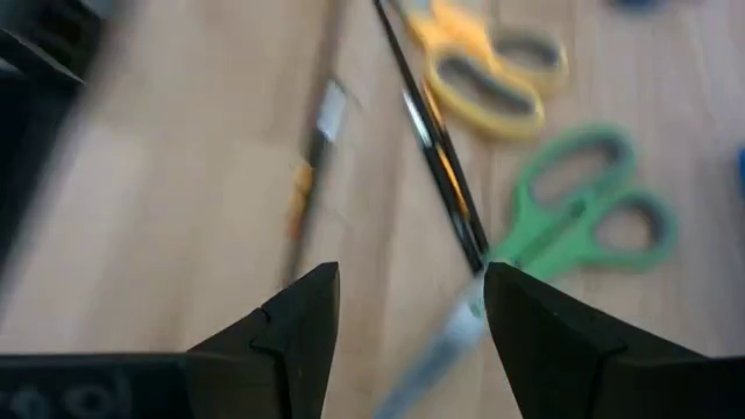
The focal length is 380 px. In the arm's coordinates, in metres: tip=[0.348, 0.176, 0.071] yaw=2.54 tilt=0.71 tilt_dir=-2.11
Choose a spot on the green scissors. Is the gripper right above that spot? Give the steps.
Green scissors: pixel (550, 244)
Going straight down, the gripper lands at: (405, 302)
Error right in the picture: about 0.069 m
Error up in the picture: about 0.027 m
Picture right, in the arm's axes = (cos(yaw), sin(yaw)) = (cos(2.54), sin(2.54)) = (-0.824, 0.566)
Picture up, in the arm's axes = (-sin(yaw), cos(yaw)) = (-0.566, -0.824)
Move = error right * picture right + error up * picture up = 0.069 * (-0.824, 0.566) + 0.027 * (-0.566, -0.824) = (-0.072, 0.017) m
Goal = tip + move = (0.348, 0.176) + (-0.072, 0.017) = (0.276, 0.193) m
Length of the move = sqrt((-0.072)^2 + 0.017^2) = 0.074 m
Lined up (within 0.02 m)? 0.074 >= 0.02, so no
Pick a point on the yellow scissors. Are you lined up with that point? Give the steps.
Yellow scissors: pixel (474, 51)
Going straight down, the gripper lands at: (405, 302)
Error right in the picture: about 0.043 m
Error up in the picture: about 0.140 m
Picture right, in the arm's axes = (cos(yaw), sin(yaw)) = (cos(2.54), sin(2.54)) = (-0.824, 0.566)
Picture up, in the arm's axes = (-sin(yaw), cos(yaw)) = (-0.566, -0.824)
Move = error right * picture right + error up * picture up = 0.043 * (-0.824, 0.566) + 0.140 * (-0.566, -0.824) = (-0.115, -0.091) m
Goal = tip + move = (0.348, 0.176) + (-0.115, -0.091) = (0.233, 0.085) m
Length of the move = sqrt((-0.115)^2 + (-0.091)^2) = 0.147 m
Lined up (within 0.02 m)? 0.147 >= 0.02, so no
